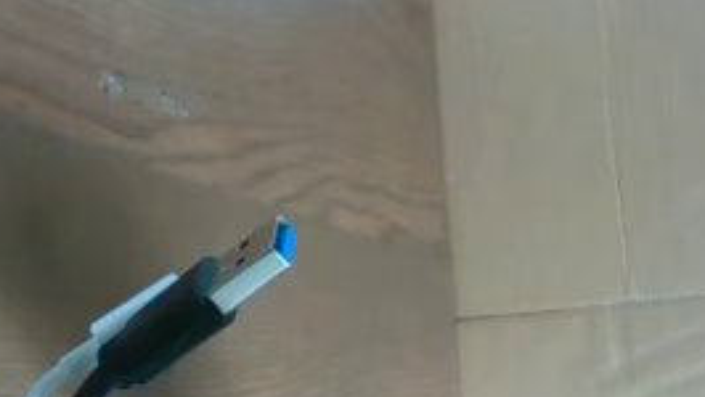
Estimate how far from the lens the spot at column 701, row 125 is.
(a) 43.5 cm
(b) 61.5 cm
(c) 87.1 cm
(d) 30.7 cm
c
Estimate how far from the lens the spot at column 279, row 123 is.
(a) 66.8 cm
(b) 40.6 cm
a
Estimate how far from the lens the spot at column 573, row 115 is.
(a) 92.6 cm
(b) 50.8 cm
a
Estimate how far from the lens the spot at column 616, row 268 is.
(a) 87.9 cm
(b) 271.2 cm
(c) 154.4 cm
(d) 476.4 cm
a
Estimate how far from the lens the spot at column 141, row 210 is.
(a) 173.1 cm
(b) 93.1 cm
(c) 321.7 cm
(d) 50.1 cm
d
Estimate how far from the lens the spot at column 515, row 247 is.
(a) 63.6 cm
(b) 43.5 cm
(c) 92.9 cm
c
Please report the distance between the lens and the spot at column 655, row 107.
(a) 89.2 cm
(b) 46.1 cm
a
Determine the distance from the spot at column 279, row 123 to the spot at column 655, row 107.
(a) 40.2 cm
(b) 28.6 cm
a
